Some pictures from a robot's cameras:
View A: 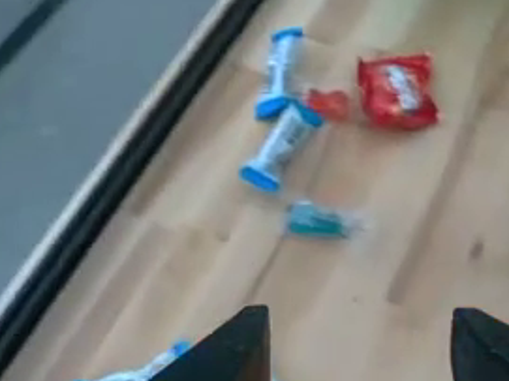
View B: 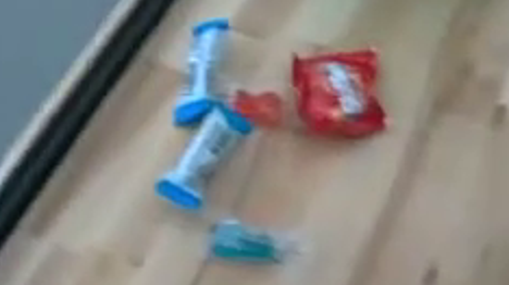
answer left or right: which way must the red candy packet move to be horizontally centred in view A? left
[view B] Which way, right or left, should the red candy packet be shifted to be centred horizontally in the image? left
